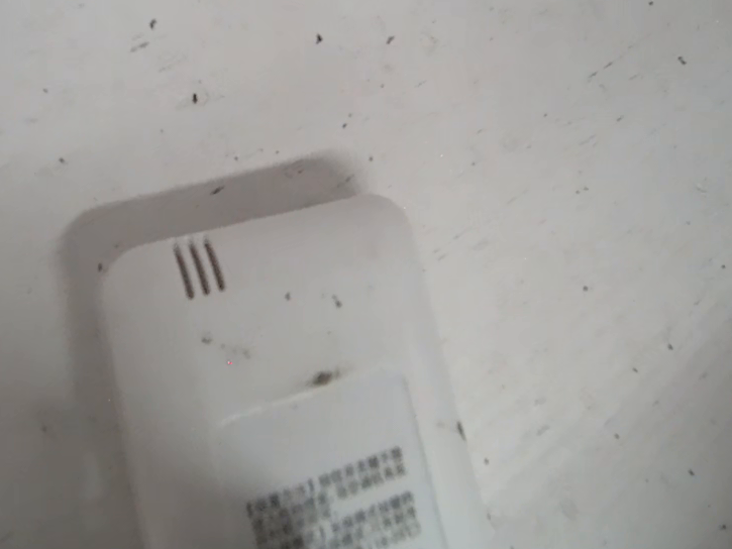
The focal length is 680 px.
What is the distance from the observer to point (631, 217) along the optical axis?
0.16 m

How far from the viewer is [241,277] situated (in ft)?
0.33

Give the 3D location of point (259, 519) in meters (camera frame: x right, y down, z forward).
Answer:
(-0.016, 0.032, 0.100)

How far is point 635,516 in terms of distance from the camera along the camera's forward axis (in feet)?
0.49

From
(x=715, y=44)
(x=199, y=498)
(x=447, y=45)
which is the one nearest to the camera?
(x=199, y=498)

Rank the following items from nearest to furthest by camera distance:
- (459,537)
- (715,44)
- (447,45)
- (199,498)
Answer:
(199,498), (459,537), (447,45), (715,44)

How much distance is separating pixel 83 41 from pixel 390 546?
0.09 metres

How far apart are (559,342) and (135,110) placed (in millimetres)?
91

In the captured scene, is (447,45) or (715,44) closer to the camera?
(447,45)

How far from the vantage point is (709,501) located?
159mm

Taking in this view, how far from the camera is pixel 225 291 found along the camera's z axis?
0.10 meters

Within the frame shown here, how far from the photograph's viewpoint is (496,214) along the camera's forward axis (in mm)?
139

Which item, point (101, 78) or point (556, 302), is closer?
point (101, 78)

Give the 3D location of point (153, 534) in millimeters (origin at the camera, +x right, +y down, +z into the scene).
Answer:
(-30, 34, 95)

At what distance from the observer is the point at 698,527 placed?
0.516ft

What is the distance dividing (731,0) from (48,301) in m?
0.17

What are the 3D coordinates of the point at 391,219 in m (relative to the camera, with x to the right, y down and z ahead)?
(0.003, -0.009, 0.114)

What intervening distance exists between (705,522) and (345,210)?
10.0 centimetres

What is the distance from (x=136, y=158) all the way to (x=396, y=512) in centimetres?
6.6

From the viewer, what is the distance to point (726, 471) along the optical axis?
162 millimetres

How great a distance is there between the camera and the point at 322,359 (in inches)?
4.21
